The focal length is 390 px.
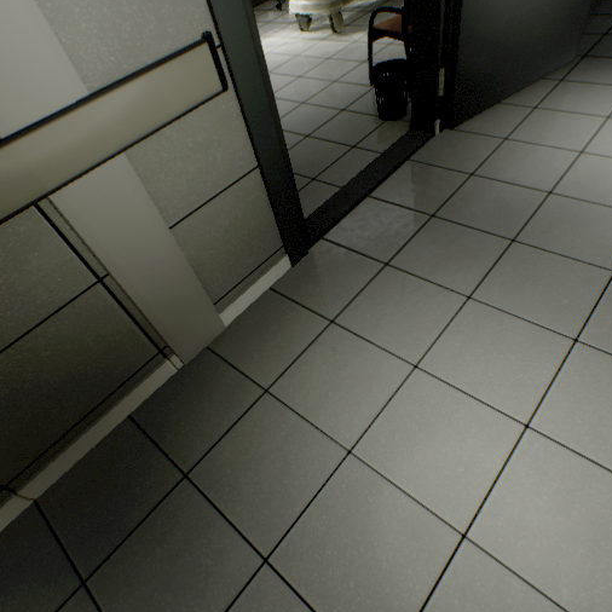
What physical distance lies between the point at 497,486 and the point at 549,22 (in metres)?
3.37

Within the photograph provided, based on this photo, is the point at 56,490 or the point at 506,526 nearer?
the point at 506,526

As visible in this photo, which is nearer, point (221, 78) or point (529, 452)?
point (529, 452)

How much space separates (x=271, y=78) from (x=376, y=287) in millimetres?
3573

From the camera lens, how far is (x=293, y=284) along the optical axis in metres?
2.27

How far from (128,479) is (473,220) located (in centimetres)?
228

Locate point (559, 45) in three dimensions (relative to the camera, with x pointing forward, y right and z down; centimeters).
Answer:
(316, 201, -205)

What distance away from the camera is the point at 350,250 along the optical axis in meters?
2.37

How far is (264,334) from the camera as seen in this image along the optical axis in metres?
2.06

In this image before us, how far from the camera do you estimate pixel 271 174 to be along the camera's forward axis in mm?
1973

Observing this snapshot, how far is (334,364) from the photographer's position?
185cm

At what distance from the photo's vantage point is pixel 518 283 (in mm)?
1947

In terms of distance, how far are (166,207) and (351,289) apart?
3.34ft

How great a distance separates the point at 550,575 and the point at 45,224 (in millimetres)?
2013

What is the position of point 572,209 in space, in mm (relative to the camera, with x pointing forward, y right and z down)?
(2222, 1539, -548)

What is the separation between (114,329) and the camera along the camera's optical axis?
1.69 metres

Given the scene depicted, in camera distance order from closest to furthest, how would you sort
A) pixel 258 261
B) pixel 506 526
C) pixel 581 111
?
pixel 506 526 → pixel 258 261 → pixel 581 111

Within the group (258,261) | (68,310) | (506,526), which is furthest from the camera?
(258,261)

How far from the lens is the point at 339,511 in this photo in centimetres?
140

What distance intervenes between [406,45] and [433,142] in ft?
3.13

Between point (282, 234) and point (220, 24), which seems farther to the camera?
point (282, 234)

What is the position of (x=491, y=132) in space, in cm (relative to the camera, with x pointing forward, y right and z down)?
(294, 139, -128)

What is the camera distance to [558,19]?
2.99 meters
